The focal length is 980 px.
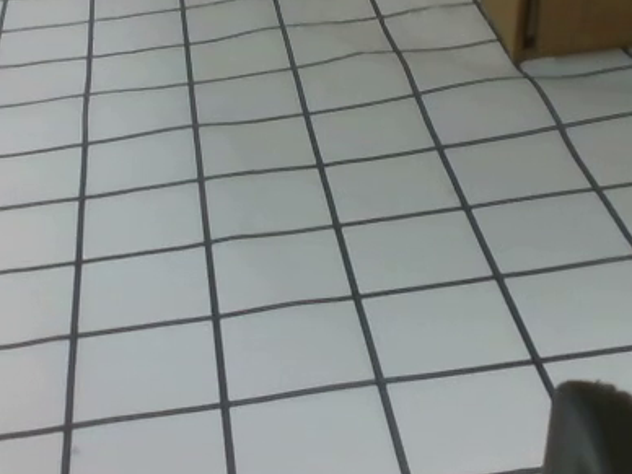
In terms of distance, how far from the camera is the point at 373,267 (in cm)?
28.1

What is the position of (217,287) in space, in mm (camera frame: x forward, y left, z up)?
(278, 28, -14)

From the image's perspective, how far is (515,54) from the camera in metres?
0.359

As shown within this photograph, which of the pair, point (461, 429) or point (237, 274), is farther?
point (237, 274)

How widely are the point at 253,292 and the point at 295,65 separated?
5.02 inches

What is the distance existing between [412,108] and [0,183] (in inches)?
5.63

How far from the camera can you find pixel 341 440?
23.4 centimetres

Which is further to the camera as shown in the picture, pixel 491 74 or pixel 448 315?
pixel 491 74

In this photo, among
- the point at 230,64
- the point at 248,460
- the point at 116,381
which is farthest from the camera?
the point at 230,64

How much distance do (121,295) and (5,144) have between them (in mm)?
101

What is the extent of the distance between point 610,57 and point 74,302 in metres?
0.208

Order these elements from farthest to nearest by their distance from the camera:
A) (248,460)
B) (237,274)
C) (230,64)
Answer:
1. (230,64)
2. (237,274)
3. (248,460)

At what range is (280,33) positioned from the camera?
397 millimetres

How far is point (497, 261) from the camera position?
28.0 cm

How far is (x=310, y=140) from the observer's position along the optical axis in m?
0.333

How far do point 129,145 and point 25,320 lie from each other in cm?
8.8

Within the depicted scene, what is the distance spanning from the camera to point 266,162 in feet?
1.068

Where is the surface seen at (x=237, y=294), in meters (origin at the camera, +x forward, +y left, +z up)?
(0.276, 0.022, -0.016)

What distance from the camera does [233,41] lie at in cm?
39.4

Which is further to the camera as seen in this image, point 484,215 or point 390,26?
point 390,26

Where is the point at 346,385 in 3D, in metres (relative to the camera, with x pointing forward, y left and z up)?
(0.246, -0.007, -0.037)

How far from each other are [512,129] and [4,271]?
0.552ft

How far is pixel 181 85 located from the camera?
14.56 inches
